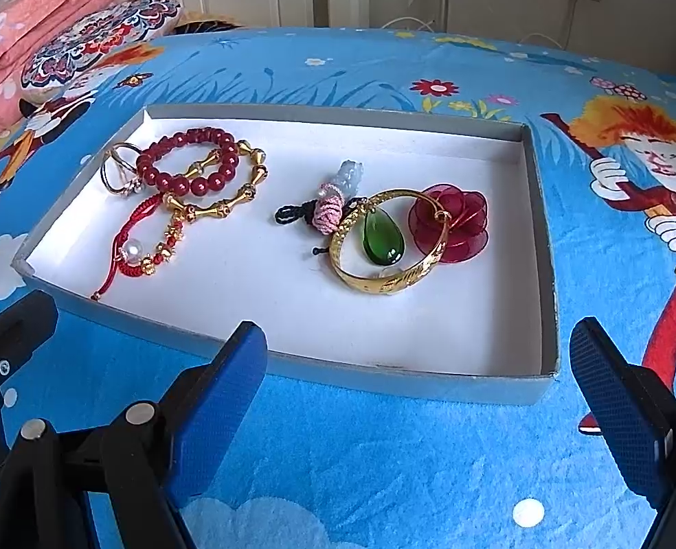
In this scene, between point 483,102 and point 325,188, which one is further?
point 483,102

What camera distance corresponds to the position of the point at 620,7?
499 mm

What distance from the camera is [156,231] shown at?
25.2 cm

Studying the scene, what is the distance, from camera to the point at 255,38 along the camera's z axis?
427mm

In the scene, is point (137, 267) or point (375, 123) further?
point (375, 123)

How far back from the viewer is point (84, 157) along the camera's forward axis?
326 mm

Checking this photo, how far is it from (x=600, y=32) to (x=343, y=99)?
0.571 m

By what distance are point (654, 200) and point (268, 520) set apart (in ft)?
0.975

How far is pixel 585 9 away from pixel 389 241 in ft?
2.190

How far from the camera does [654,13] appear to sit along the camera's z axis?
0.469m

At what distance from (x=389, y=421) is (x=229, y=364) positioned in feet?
0.317

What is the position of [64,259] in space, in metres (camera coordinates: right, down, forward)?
(-0.189, -0.003, 0.246)

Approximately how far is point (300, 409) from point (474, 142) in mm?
193

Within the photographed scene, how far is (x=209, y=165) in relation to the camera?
0.284m

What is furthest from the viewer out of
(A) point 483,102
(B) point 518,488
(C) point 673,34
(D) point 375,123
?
(C) point 673,34

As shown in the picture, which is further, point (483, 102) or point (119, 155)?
point (483, 102)

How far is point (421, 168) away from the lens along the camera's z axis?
0.855ft

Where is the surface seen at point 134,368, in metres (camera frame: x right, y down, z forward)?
(-0.106, 0.051, 0.198)

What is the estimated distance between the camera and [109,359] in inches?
7.94

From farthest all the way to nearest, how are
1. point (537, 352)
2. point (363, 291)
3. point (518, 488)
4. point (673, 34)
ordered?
point (673, 34), point (363, 291), point (537, 352), point (518, 488)

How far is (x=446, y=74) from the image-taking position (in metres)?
0.354

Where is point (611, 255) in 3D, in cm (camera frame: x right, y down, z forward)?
(15.6, -0.7, 20.8)

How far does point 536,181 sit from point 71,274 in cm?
28.8
